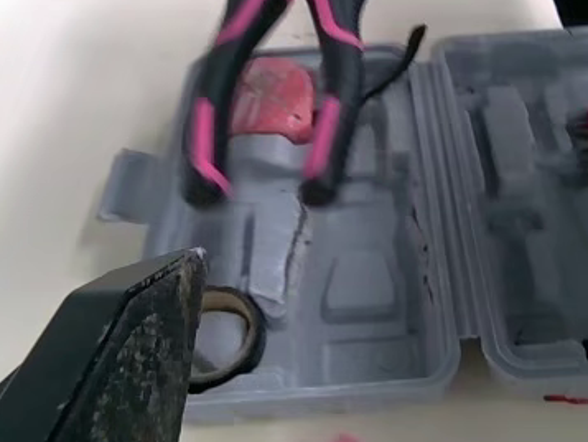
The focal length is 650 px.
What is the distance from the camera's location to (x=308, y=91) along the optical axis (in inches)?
12.56

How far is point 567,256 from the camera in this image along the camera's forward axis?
9.77 inches

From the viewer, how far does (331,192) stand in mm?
193

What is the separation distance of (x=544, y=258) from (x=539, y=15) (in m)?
0.19

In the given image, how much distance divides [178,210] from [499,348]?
0.490ft

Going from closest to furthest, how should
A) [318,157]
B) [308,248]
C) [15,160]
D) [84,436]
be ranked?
[84,436] < [318,157] < [308,248] < [15,160]

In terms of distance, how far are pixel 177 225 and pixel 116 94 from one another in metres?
0.12

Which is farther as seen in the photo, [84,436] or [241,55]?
[241,55]

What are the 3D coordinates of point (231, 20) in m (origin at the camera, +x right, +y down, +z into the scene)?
(-0.019, -0.063, 0.206)

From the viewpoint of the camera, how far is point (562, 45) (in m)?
0.32

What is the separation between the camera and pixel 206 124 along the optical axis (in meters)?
0.20

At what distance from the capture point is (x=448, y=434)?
221 millimetres

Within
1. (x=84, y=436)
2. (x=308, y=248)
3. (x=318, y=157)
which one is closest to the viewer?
(x=84, y=436)

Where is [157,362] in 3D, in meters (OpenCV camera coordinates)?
(-0.017, 0.017, 0.084)

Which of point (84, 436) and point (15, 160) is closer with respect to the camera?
point (84, 436)

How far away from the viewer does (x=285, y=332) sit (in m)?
0.25

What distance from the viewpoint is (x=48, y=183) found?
33.3 centimetres

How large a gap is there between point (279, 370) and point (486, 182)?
4.76 inches

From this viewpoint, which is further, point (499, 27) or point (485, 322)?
point (499, 27)

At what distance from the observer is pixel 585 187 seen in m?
0.27

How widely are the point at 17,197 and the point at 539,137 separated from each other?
0.824 ft

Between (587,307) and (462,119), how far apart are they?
10.9 centimetres

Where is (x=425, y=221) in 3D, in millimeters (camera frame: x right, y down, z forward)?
(53, 0, 259)
